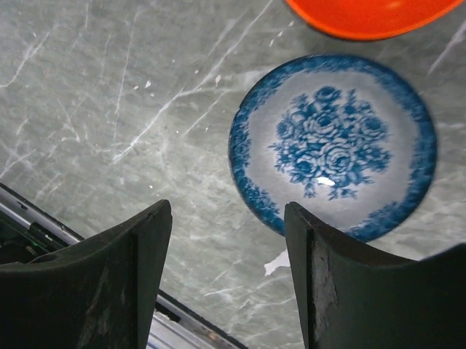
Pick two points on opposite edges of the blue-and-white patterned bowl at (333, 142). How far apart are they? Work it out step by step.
Actual size ≈ 11.8 cm
Edges: (229, 137), (437, 155)
Size in pixels = √((437 − 229)² + (155 − 137)²) = 209 px
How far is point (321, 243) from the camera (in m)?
0.092
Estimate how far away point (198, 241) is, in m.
0.305
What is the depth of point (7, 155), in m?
0.335
